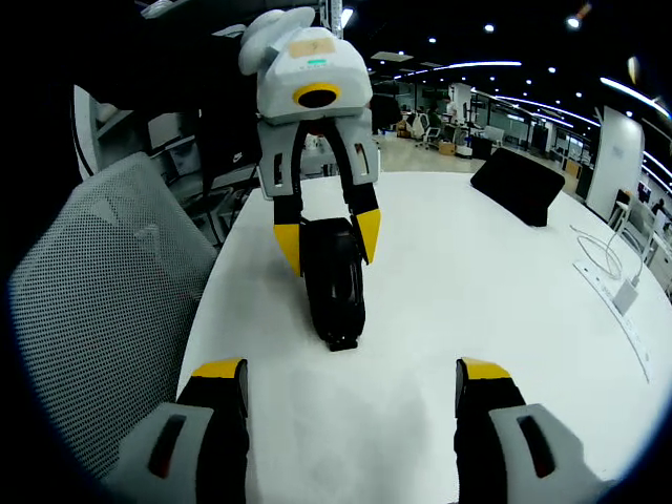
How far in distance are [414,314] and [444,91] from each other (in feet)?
22.218

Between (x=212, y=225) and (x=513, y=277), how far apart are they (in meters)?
1.307

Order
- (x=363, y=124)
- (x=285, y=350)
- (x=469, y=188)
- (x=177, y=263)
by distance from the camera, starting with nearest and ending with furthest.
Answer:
(x=363, y=124)
(x=285, y=350)
(x=177, y=263)
(x=469, y=188)

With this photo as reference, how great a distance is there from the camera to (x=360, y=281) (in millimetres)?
165

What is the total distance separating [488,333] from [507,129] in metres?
6.629

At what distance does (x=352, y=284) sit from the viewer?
0.524 ft

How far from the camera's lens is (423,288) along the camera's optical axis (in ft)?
0.749

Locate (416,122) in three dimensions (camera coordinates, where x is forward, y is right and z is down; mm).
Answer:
(4260, 1646, -3125)

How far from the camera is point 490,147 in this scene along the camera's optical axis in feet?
12.546

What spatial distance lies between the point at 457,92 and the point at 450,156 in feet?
8.413

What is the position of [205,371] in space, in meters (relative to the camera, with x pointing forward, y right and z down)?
(0.079, -0.065, 0.053)

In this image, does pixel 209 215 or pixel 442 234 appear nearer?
pixel 442 234

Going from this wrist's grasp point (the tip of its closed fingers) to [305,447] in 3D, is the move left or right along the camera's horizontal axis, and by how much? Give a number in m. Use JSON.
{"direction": "left", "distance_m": 0.032}

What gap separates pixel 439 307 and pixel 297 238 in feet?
0.496

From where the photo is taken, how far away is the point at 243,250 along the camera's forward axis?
300 millimetres

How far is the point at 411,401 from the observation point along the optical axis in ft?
0.448

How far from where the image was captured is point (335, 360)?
170mm

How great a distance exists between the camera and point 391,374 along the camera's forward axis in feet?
0.515

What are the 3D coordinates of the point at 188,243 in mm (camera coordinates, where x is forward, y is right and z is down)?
(255, -217, -21)

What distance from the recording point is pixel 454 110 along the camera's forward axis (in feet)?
14.108

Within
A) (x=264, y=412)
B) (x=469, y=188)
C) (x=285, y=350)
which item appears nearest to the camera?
(x=264, y=412)

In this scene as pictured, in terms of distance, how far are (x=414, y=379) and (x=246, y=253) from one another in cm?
26.2

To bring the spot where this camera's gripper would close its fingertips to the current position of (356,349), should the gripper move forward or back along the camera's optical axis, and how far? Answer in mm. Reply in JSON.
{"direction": "forward", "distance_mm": 52}

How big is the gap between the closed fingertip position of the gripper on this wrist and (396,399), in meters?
0.057

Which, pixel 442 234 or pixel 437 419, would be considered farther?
pixel 442 234

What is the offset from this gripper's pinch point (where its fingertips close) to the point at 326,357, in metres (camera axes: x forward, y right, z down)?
(0.047, -0.020, 0.021)
